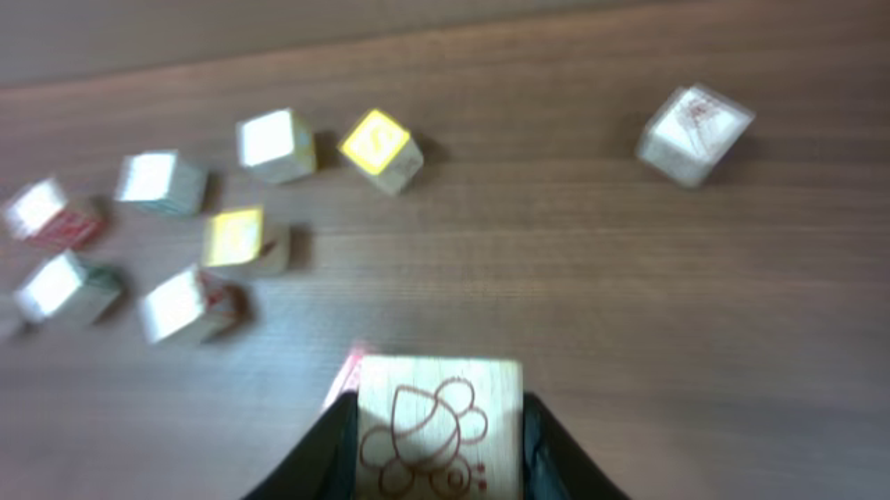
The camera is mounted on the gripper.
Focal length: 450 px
**Question:** In this picture, how far from the camera is the pale wooden cube @ column 189, row 310 in cm?
**Answer:** 24.7 cm

**Question:** What depth does the camera see the plain-faced cube @ column 276, row 145 at in cm?
**Answer:** 26.4 cm

**Question:** What's the pale wooden cube @ column 189, row 310's width in cm?
**Answer:** 4.2 cm

**Question:** distance the plain-faced cube @ column 276, row 145 and the pale wooden cube @ column 189, row 310
Report lengths in cm.
**Answer:** 10.5 cm

